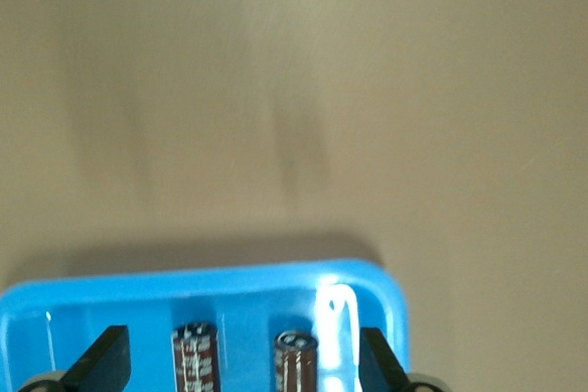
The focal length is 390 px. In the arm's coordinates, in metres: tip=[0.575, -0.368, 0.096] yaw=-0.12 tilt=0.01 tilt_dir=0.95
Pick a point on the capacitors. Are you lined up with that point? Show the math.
Capacitors: pixel (196, 364)
Going straight down, the gripper lands at: (251, 296)
Error right in the picture ≈ -0.035 m
Error up in the picture ≈ -0.044 m
Picture right, in the arm's axes = (cos(yaw), sin(yaw)) = (cos(-0.12), sin(-0.12)) = (0.993, -0.120)
Picture up, in the arm's axes = (-sin(yaw), cos(yaw)) = (0.120, 0.993)
Move = error right × picture right + error up × picture up = -0.035 × (0.993, -0.120) + (-0.044) × (0.120, 0.993) = (-0.040, -0.039) m
Goal = tip + move = (0.575, -0.368) + (-0.040, -0.039) = (0.535, -0.407) m
Distance to move = √((-0.040)² + (-0.039)²) = 0.056 m
Lined up (within 0.02 m)? 0.056 ≥ 0.02, so no
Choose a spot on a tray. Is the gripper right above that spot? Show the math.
Tray: pixel (194, 291)
Going straight down, the gripper lands at: (251, 296)
Error right in the picture ≈ -0.034 m
Error up in the picture ≈ 0.003 m
Picture right, in the arm's axes = (cos(yaw), sin(yaw)) = (cos(-0.12), sin(-0.12)) = (0.993, -0.120)
Picture up, in the arm's axes = (-sin(yaw), cos(yaw)) = (0.120, 0.993)
Move = error right × picture right + error up × picture up = -0.034 × (0.993, -0.120) + 0.003 × (0.120, 0.993) = (-0.033, 0.007) m
Goal = tip + move = (0.575, -0.368) + (-0.033, 0.007) = (0.542, -0.361) m
Distance to move = √((-0.033)² + 0.007²) = 0.034 m
Lined up (within 0.02 m)? 0.034 ≥ 0.02, so no
